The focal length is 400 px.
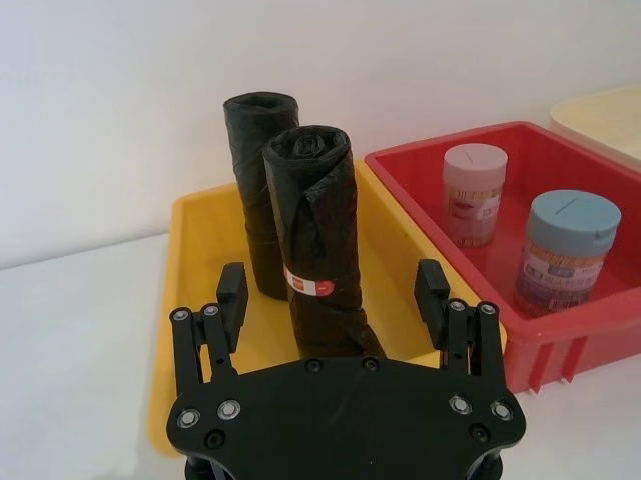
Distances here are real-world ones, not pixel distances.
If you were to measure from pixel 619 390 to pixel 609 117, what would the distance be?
366 mm

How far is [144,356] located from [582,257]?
0.325 metres

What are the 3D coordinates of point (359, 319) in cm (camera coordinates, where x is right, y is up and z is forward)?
(2.3, -4.6, 23.0)

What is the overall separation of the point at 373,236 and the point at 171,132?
0.223 m

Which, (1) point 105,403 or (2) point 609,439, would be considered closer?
(2) point 609,439

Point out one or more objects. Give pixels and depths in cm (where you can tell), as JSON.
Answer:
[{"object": "garbage bag", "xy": [312, 225], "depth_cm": 17.8}, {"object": "yellow bin", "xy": [197, 262]}, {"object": "slimmer roll", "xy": [252, 180], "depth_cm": 26.8}]

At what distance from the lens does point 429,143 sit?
1.313 ft

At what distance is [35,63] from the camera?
13.00 inches

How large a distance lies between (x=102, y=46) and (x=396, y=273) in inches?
12.32

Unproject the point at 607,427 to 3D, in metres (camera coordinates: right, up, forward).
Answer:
(0.166, -0.108, 0.226)

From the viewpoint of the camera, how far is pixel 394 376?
0.365 ft

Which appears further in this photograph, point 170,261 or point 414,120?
point 414,120

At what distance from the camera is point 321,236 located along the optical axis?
7.16 inches

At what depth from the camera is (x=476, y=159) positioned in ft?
1.075

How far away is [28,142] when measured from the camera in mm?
368

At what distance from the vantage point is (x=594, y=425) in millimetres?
227

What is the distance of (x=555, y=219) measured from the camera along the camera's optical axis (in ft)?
0.815

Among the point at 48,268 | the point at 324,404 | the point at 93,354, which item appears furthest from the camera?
the point at 48,268
